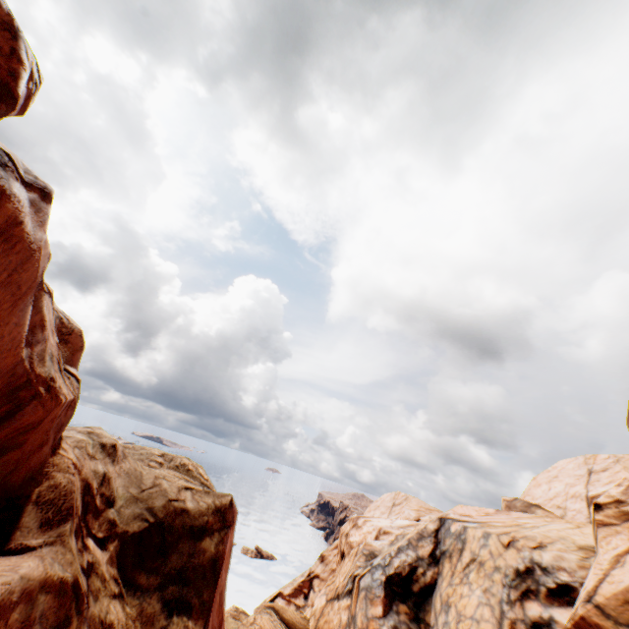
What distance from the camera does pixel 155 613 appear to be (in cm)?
796

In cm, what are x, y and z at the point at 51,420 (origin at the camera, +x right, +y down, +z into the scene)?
(-591, 237, 707)

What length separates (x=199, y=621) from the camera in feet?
27.4

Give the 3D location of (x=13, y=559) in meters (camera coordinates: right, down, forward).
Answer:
(-4.99, 4.07, 5.21)

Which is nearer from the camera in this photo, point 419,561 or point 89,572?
point 89,572

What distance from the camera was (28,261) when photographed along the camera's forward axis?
501 cm

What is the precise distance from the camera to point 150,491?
1095 centimetres

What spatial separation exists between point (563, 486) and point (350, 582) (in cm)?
3143

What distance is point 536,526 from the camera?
19.8 m

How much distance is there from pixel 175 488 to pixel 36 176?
34.9 feet

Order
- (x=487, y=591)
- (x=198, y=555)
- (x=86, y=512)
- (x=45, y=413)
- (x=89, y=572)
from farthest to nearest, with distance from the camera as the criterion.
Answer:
1. (x=487, y=591)
2. (x=198, y=555)
3. (x=86, y=512)
4. (x=89, y=572)
5. (x=45, y=413)

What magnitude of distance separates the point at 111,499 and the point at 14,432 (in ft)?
17.2

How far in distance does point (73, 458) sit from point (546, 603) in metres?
21.0

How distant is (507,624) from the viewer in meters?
15.0

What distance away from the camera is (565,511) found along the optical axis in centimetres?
3647

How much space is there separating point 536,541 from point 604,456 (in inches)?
1278

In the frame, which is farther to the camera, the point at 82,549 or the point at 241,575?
the point at 241,575

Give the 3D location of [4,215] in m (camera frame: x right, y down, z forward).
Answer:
(-4.24, -1.35, 4.30)

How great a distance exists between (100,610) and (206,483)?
28.7 ft

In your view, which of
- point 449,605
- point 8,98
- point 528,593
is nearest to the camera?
point 8,98

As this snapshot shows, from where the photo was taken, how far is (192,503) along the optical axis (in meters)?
11.1

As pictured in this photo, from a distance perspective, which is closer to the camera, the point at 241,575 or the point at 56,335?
the point at 56,335

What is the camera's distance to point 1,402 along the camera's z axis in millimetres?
5625
